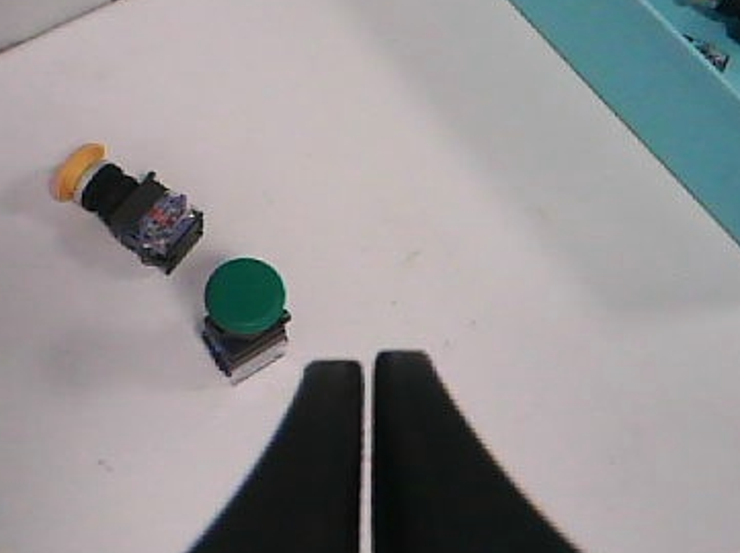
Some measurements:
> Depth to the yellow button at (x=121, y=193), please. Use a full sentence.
The distance from the camera to the yellow button at (x=121, y=193) is 21.7 inches.
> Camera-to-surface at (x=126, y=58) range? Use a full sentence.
The distance between the camera and the surface at (x=126, y=58) comes out to 24.4 inches.
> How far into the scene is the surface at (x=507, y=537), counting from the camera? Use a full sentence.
Seen from the camera, the surface at (x=507, y=537) lies at a depth of 3.1 inches.
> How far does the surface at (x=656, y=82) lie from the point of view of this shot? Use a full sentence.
From where the picture was taken, the surface at (x=656, y=82) is about 22.9 inches away.
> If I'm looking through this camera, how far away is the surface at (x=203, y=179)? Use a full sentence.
As far as I can tell, the surface at (x=203, y=179) is 23.3 inches from the camera.
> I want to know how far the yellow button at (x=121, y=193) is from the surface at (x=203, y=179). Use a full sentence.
The 3D distance between the yellow button at (x=121, y=193) and the surface at (x=203, y=179) comes to 2.2 inches.
